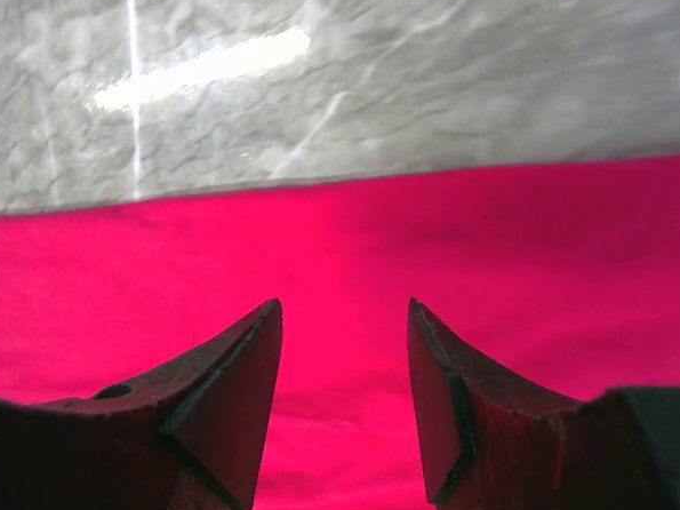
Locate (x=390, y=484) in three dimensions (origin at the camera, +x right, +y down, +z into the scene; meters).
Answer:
(0.026, 0.120, 0.233)

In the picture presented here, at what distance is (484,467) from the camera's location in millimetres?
54

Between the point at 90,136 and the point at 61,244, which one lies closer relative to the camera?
the point at 90,136

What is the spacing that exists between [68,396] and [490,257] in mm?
240

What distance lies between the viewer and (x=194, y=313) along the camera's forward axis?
8.62 inches

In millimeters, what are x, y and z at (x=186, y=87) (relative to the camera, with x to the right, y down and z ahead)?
(-60, -66, 179)

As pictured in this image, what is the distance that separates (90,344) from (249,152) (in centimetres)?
13.9

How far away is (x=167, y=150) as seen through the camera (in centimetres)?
19.1

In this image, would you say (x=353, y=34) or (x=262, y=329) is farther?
(x=353, y=34)

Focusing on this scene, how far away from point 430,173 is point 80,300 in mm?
181

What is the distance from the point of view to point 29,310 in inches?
9.26

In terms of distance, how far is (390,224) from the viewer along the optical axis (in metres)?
0.186

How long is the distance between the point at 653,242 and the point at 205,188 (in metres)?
0.184

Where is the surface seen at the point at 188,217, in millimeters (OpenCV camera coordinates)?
(-66, -16, 199)

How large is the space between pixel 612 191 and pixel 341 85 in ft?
0.361

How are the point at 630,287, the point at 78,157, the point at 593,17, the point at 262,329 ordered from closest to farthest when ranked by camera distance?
1. the point at 262,329
2. the point at 593,17
3. the point at 630,287
4. the point at 78,157

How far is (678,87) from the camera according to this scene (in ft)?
0.490

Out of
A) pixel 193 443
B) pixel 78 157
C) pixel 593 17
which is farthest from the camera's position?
pixel 78 157

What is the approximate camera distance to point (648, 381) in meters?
0.192

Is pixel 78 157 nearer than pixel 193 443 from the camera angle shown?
No

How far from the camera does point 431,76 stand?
0.162 metres

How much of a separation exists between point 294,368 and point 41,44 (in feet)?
0.573

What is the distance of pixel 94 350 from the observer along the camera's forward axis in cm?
23.9
